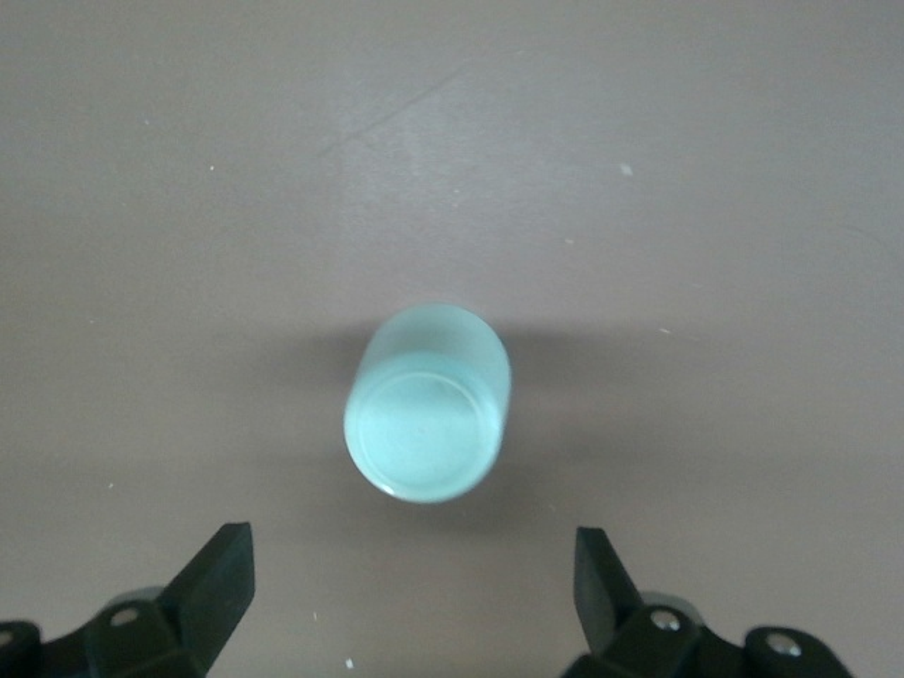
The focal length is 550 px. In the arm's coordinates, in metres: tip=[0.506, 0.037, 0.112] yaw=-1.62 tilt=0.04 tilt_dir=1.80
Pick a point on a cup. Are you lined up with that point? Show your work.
Cup: pixel (427, 415)
Where the gripper would land: (428, 492)
Error right in the picture: about 0.001 m
Error up in the picture: about 0.029 m
Picture right, in the arm's axes = (cos(yaw), sin(yaw)) = (cos(-1.62), sin(-1.62)) = (-0.049, -0.999)
Picture up, in the arm's axes = (-sin(yaw), cos(yaw)) = (0.999, -0.049)
Move = error right * picture right + error up * picture up = 0.001 * (-0.049, -0.999) + 0.029 * (0.999, -0.049) = (0.029, -0.002) m
New position = tip + move = (0.506, 0.037) + (0.029, -0.002) = (0.535, 0.035) m
Length of the move = sqrt(0.029^2 + (-0.002)^2) = 0.029 m
Lined up (within 0.02 m)? 0.029 >= 0.02, so no
